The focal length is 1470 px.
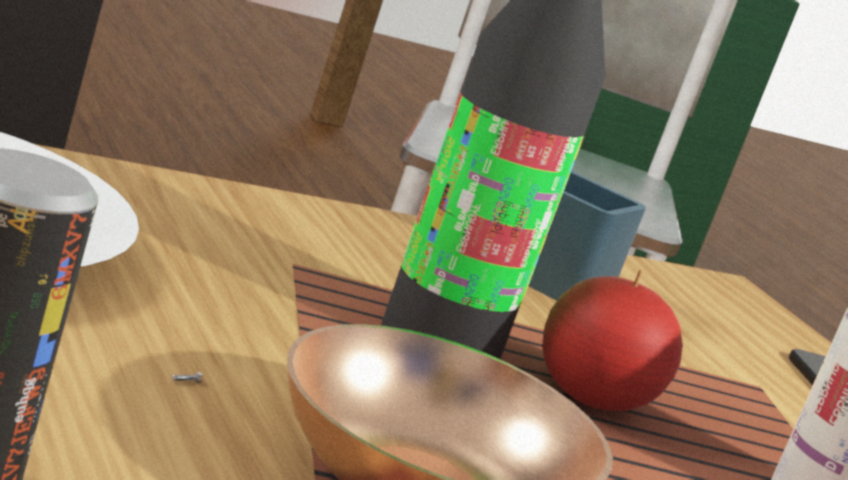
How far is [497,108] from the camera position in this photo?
817 millimetres

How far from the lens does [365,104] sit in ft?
14.528

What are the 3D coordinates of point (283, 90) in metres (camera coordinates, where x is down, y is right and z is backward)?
(-0.434, -0.408, -4.256)

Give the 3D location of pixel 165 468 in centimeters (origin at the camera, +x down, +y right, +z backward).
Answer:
(10.0, -11.3, -64.4)

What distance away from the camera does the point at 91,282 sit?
0.808 meters

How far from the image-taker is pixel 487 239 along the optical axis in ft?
2.740

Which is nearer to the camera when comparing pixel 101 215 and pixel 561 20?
pixel 561 20

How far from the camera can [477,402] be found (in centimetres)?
75.7

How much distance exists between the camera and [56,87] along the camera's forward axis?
2691mm

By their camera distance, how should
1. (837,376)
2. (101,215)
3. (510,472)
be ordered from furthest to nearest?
(101,215) → (837,376) → (510,472)

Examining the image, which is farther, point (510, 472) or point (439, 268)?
point (439, 268)

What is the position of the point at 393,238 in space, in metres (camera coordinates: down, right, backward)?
(-0.001, -0.022, -1.059)

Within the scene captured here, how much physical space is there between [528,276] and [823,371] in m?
0.176

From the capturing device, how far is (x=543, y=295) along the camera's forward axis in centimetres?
104.8

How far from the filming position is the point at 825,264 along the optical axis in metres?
4.418

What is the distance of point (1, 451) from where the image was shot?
552 millimetres

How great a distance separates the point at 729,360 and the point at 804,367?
2.48 inches

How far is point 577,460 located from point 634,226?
0.383 m

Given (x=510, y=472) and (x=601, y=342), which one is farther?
(x=601, y=342)

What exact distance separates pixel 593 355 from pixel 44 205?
0.399 meters

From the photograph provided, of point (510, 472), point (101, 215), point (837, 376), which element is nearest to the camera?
point (510, 472)

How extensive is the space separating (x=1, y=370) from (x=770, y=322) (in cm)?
76.8

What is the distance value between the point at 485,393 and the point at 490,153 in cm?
14.3
